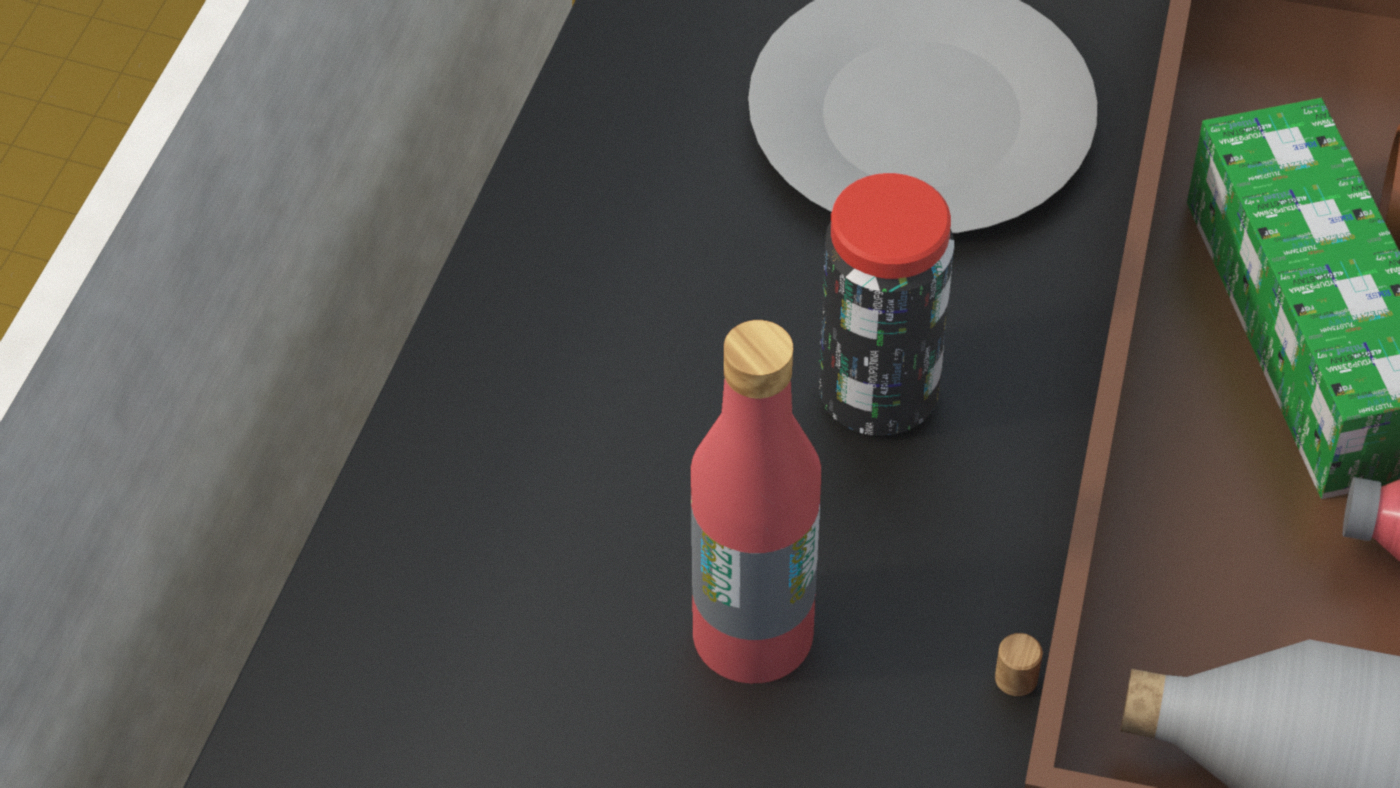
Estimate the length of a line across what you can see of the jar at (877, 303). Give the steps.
Physical size ≈ 6.2 cm
Opposite edges: (822, 301), (947, 306)
Apparent size = √((947 - 822)² + (306 - 301)²) = 125 px
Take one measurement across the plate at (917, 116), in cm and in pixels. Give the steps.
Physical size ≈ 19.4 cm
Opposite edges: (750, 116), (1096, 116)
Apparent size = 1096 - 750 = 346 px
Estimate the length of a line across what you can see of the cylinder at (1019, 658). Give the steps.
Physical size ≈ 3.1 cm
Opposite edges: (1013, 695), (1023, 634)
Apparent size = √((1023 - 1013)² + (695 - 634)²) = 62 px
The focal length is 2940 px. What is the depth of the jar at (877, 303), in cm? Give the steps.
Depth = focal length × physical size / apparent size = 2940 × 6.2 / 125 = 145.8 cm
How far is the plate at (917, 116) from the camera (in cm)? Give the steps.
Depth = focal length × physical size / apparent size = 2940 × 19.4 / 346 = 164.8 cm
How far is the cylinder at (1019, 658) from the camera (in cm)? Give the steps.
Depth = focal length × physical size / apparent size = 2940 × 3.1 / 62 = 147.0 cm
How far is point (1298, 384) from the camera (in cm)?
150.4
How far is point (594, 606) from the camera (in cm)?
147.2
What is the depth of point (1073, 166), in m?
1.63
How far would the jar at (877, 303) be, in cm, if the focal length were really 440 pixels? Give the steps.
Depth = focal length × physical size / apparent size = 440 × 6.2 / 125 = 21.8 cm
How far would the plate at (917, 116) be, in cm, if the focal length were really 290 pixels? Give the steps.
Depth = focal length × physical size / apparent size = 290 × 19.4 / 346 = 16.3 cm
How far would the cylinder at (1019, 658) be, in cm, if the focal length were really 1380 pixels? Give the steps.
Depth = focal length × physical size / apparent size = 1380 × 3.1 / 62 = 69.0 cm
